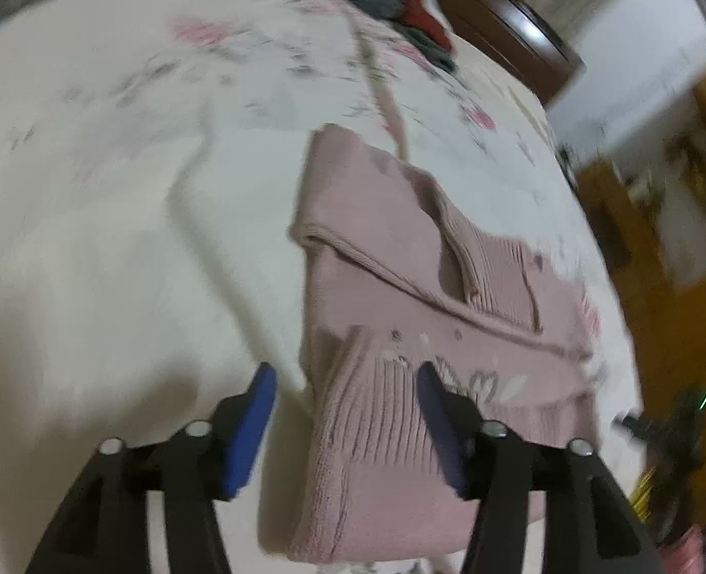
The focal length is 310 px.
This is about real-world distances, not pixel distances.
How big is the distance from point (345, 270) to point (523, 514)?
20.8 cm

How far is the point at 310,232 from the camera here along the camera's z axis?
0.760ft

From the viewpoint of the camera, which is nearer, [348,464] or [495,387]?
[348,464]

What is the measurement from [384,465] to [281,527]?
0.074 metres

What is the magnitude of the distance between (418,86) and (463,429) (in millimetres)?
705

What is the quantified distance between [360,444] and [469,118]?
76.0 cm

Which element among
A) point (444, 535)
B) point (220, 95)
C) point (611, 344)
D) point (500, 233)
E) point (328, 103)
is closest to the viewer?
point (444, 535)

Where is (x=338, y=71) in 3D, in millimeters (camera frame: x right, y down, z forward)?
(-22, -352, 423)

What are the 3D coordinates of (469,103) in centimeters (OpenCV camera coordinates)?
(31.3, -49.3, 69.2)

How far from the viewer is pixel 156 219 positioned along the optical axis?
0.551ft

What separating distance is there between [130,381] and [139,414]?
0.017 m

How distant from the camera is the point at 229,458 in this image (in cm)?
6.9

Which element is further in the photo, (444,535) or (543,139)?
(543,139)

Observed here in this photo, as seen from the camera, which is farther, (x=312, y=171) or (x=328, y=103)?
(x=328, y=103)

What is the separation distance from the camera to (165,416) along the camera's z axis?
12.7cm

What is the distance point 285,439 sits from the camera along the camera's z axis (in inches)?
6.24

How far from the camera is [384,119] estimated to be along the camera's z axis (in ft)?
1.406

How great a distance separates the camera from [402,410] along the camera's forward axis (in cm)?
20.1

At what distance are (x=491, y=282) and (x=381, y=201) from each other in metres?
0.160

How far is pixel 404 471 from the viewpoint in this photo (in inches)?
6.92

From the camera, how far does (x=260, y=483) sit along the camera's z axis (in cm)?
13.9

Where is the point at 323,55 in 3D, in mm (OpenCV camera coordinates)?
(-48, -398, 427)

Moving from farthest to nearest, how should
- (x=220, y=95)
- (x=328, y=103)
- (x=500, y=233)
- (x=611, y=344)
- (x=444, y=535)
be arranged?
1. (x=611, y=344)
2. (x=500, y=233)
3. (x=328, y=103)
4. (x=220, y=95)
5. (x=444, y=535)
